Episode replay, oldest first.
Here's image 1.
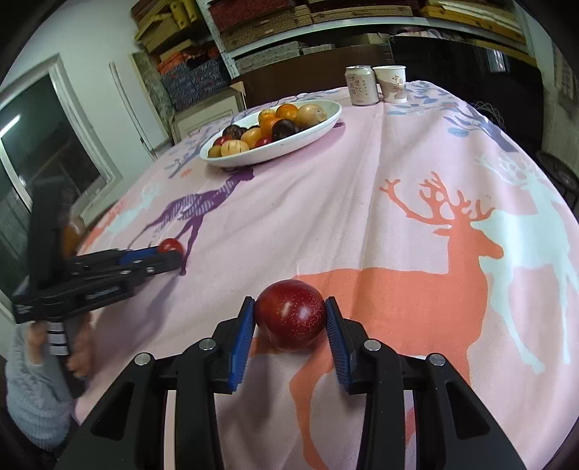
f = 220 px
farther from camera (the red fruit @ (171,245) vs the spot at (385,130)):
The spot at (385,130)
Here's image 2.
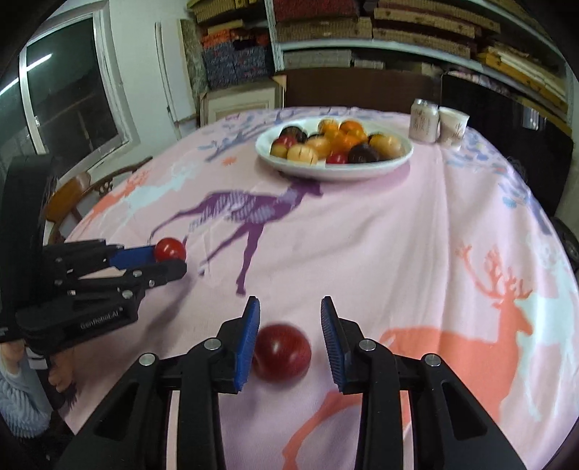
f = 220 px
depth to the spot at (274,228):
23.3 cm
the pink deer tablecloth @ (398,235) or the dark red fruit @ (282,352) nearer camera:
The dark red fruit
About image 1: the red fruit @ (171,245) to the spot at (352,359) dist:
19.4 cm
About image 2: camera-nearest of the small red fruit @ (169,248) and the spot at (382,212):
The small red fruit @ (169,248)
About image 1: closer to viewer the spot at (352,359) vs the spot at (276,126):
The spot at (352,359)
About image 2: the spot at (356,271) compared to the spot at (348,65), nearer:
The spot at (356,271)
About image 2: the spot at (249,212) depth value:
25.7 cm
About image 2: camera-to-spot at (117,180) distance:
88.1 cm
